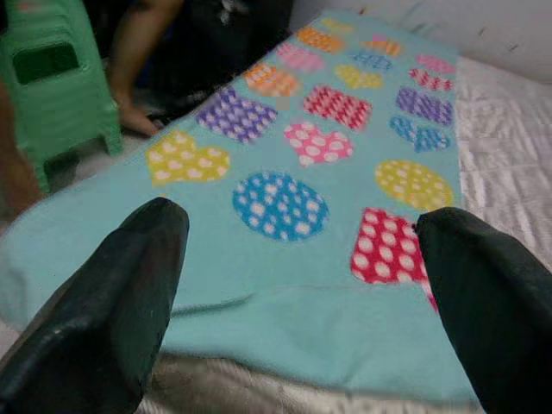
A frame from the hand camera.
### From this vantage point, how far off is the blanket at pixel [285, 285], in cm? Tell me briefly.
The estimated depth of the blanket at pixel [285, 285] from the camera is 38.1 centimeters.

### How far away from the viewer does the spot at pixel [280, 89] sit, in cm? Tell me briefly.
The spot at pixel [280, 89] appears at a camera distance of 73.9 centimeters.

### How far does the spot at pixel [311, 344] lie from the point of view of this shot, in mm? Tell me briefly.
The depth of the spot at pixel [311, 344] is 335 millimeters.

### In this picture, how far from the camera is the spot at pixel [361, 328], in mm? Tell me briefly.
In this image, the depth of the spot at pixel [361, 328] is roughly 362 millimeters.

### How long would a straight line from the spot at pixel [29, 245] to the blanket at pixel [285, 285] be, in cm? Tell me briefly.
distance from the spot at pixel [29, 245] to the blanket at pixel [285, 285] is roughly 26.7 centimeters

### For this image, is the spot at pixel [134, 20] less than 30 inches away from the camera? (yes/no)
no

